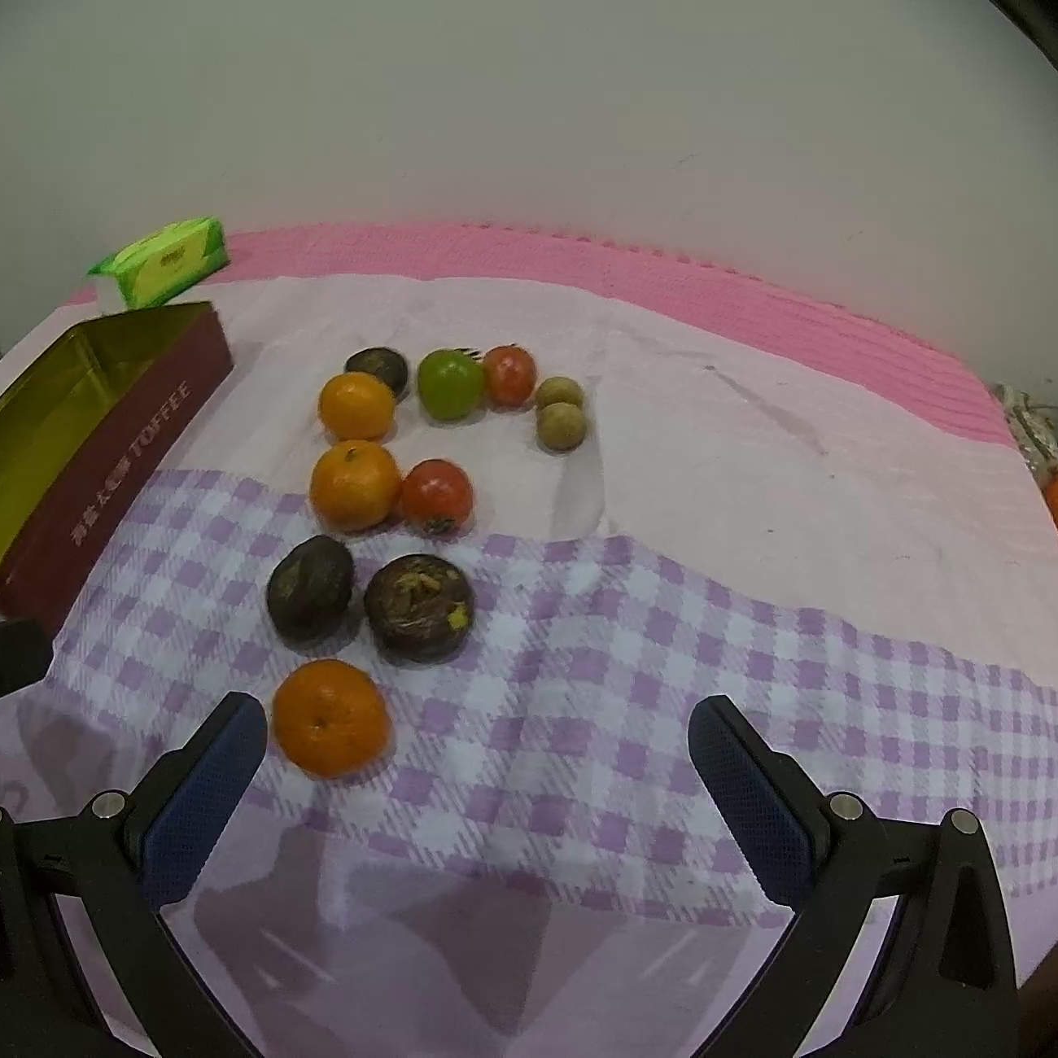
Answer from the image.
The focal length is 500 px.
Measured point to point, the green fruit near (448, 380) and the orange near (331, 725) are 7 in apart.
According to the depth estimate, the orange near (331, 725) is 6 in from the camera.
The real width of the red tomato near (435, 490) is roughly 1 in.
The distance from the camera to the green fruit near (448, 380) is 9 in.
